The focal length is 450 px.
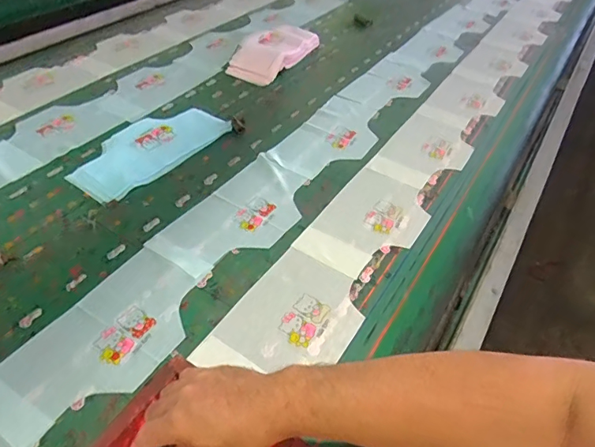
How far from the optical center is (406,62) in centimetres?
133.8

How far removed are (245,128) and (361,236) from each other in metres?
0.396

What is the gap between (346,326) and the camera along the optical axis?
0.654 meters

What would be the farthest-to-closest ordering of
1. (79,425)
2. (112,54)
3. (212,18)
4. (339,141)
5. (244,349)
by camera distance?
(212,18) → (112,54) → (339,141) → (244,349) → (79,425)

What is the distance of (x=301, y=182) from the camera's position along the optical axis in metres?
0.896

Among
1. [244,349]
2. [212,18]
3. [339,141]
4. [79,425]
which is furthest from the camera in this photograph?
[212,18]

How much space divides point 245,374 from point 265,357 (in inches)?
7.20

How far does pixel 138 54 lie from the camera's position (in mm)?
1282

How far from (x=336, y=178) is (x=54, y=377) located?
594 mm

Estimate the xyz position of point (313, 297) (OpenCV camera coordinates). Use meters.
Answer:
(0.025, 0.113, 0.693)

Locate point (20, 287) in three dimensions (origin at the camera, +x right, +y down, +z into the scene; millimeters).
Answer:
(-414, 96, 681)

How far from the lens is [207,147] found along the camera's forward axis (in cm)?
95.6

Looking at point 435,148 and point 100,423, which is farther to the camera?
point 435,148

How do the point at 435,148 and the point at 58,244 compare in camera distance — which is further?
the point at 435,148

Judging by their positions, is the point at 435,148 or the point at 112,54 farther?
the point at 112,54

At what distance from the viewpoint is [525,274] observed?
2.042 meters

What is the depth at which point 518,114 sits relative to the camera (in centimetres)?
117.5

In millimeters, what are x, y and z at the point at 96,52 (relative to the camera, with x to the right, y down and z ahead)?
(-565, -481, 1279)

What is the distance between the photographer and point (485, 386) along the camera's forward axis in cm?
35.5

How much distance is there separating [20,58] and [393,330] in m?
1.259

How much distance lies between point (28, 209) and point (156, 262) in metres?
0.273

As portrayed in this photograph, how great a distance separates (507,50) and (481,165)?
0.701 metres

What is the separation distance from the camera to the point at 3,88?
1092mm
